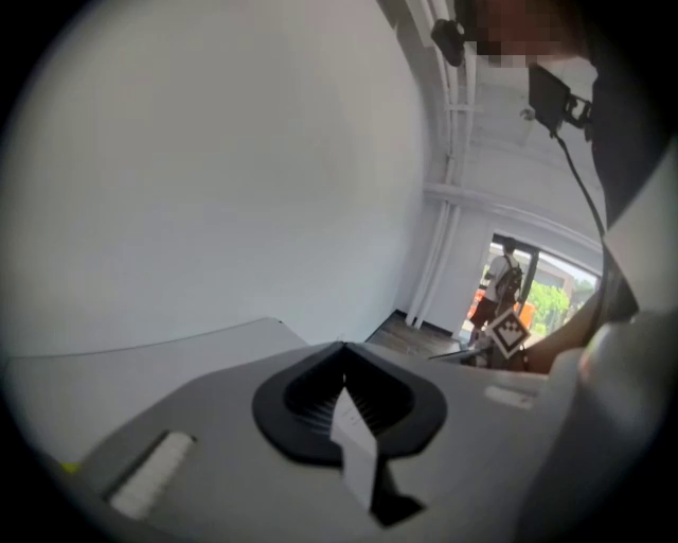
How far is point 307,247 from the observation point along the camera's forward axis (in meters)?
0.519

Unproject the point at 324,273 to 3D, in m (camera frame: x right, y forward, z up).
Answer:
(-0.053, 0.636, -0.014)

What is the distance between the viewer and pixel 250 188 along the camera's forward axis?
0.314 meters

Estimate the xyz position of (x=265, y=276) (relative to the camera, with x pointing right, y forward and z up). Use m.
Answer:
(-0.203, 0.425, -0.018)

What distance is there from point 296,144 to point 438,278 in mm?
1970

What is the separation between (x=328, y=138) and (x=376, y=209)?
477mm

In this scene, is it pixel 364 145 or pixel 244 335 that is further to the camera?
pixel 364 145

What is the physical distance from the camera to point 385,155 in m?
0.722

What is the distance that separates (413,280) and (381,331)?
789 mm

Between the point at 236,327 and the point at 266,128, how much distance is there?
0.507m

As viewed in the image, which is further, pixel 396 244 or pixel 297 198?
pixel 396 244

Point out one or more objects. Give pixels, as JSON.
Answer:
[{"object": "table", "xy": [126, 354]}]

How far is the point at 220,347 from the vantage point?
1.009ft

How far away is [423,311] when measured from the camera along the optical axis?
1855 mm

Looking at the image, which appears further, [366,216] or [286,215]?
[366,216]

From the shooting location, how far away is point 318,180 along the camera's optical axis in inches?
17.97

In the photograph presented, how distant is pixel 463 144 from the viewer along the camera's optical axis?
1.380 meters

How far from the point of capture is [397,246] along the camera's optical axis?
4.389ft
